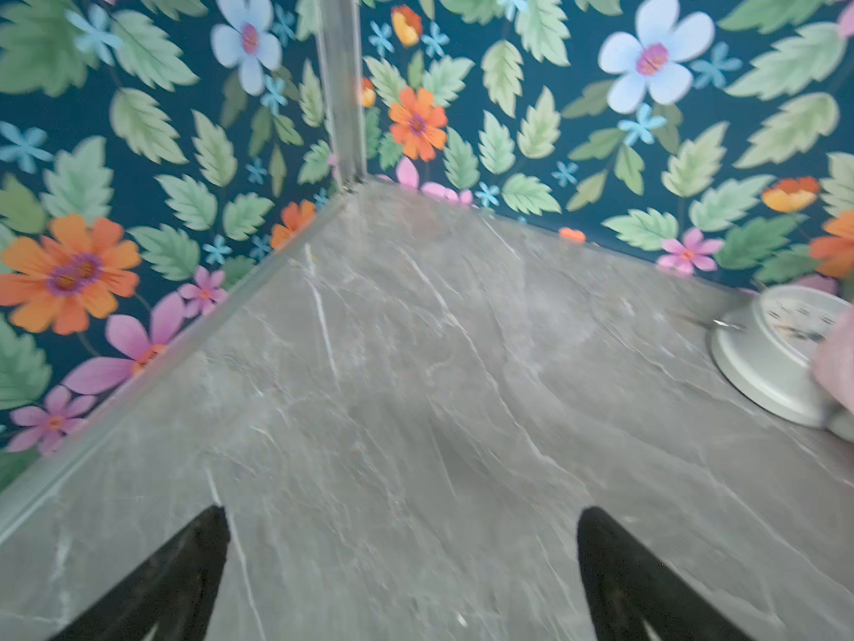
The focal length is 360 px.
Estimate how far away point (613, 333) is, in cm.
36.7
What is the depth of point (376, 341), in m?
0.355
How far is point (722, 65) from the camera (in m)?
0.329
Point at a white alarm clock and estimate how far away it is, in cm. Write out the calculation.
Position in the image: (765, 339)
Edge pixels: (769, 411), (783, 285)
Apparent size = sqrt((783 - 769)^2 + (411 - 285)^2) = 127 px
True size ≈ 11.0 cm
Depth = focal length * true size / apparent size = 360 * 11.0 / 127 = 31.2 cm
